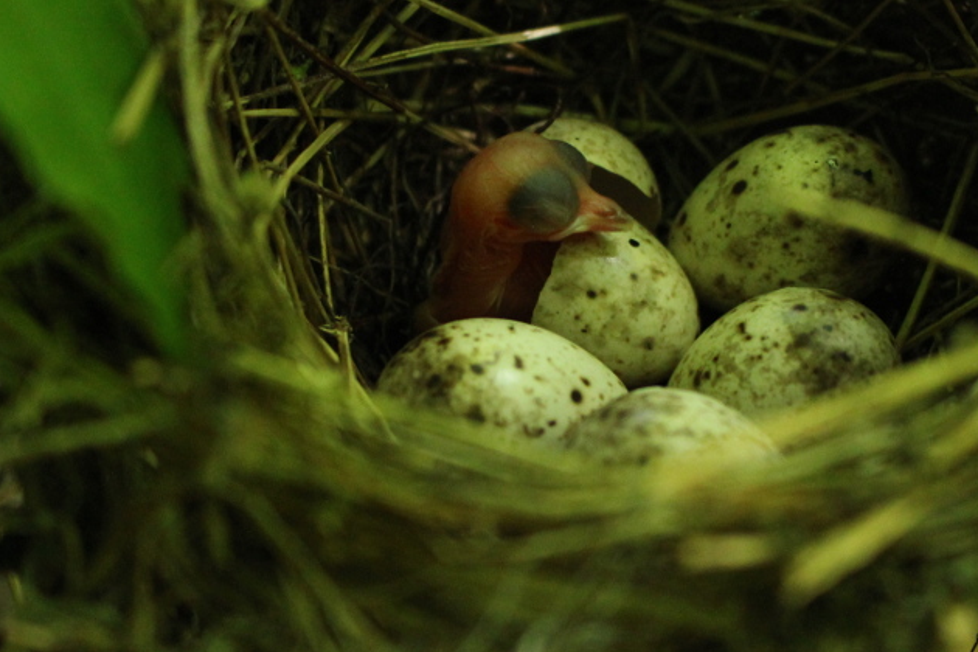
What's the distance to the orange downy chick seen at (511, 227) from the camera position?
0.140 m, roughly.

